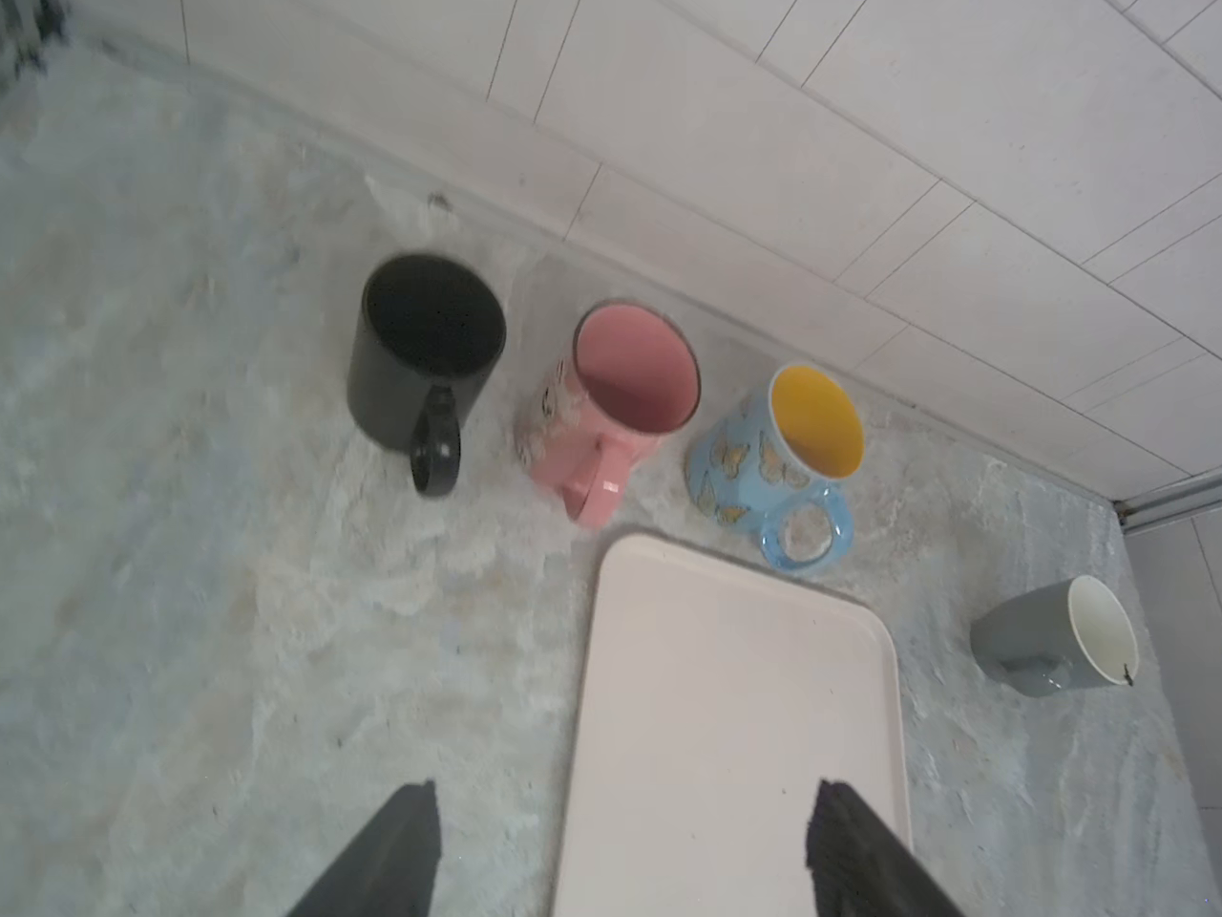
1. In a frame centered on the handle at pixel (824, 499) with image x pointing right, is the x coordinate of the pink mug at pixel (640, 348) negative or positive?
Negative.
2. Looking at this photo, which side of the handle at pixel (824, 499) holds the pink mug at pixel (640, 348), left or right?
Left.
